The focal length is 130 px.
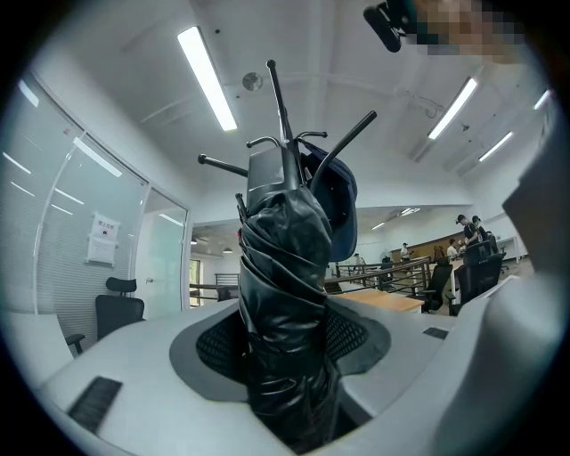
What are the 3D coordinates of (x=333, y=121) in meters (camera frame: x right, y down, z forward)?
(0.888, -1.971, 2.022)

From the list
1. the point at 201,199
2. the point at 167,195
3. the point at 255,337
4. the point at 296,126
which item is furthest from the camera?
the point at 201,199

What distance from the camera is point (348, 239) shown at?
0.752ft

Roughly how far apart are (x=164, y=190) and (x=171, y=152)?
0.689 metres

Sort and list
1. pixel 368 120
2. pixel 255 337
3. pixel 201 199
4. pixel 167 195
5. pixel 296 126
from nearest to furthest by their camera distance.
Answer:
pixel 255 337, pixel 368 120, pixel 167 195, pixel 296 126, pixel 201 199

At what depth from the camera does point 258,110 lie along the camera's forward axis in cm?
165.5

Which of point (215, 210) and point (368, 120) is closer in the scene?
point (368, 120)

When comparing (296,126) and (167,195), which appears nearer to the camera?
(167,195)

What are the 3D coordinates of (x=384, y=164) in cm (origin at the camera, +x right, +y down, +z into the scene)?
(237.9, -153.8, 263.2)

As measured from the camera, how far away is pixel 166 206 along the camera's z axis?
183.6 centimetres

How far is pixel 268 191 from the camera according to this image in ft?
0.314

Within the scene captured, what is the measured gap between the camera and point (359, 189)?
2.556 meters

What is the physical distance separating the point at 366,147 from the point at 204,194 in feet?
11.945

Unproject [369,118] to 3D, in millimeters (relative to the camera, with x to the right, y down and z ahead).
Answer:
(148, -195, 175)

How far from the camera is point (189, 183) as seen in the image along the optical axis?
7.462 ft

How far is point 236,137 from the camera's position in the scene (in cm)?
190.1

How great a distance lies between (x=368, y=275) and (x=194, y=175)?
3.858m

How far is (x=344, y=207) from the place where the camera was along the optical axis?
0.290 meters

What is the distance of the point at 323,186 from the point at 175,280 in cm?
285.3

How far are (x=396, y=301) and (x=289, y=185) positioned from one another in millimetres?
1621

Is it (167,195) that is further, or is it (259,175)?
(167,195)

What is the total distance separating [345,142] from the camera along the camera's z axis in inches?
8.10

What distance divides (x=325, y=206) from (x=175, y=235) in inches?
108.44
